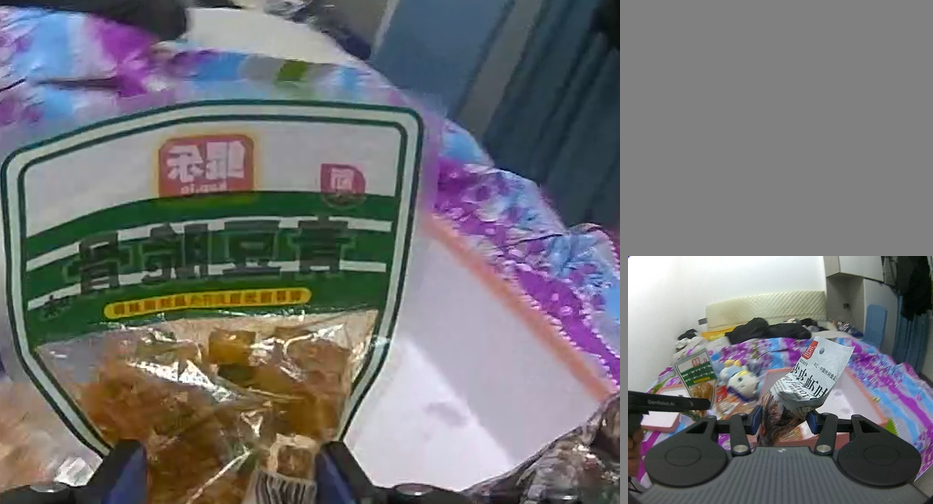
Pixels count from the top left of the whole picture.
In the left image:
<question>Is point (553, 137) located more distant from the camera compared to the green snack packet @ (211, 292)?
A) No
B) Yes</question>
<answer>B</answer>
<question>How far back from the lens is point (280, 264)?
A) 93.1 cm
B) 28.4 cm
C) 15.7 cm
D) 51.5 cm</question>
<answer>C</answer>
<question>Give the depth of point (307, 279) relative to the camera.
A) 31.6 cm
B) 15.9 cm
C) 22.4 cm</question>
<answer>B</answer>
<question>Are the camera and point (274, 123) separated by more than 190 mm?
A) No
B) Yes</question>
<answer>A</answer>
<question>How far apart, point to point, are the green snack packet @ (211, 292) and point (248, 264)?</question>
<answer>1.1 cm</answer>
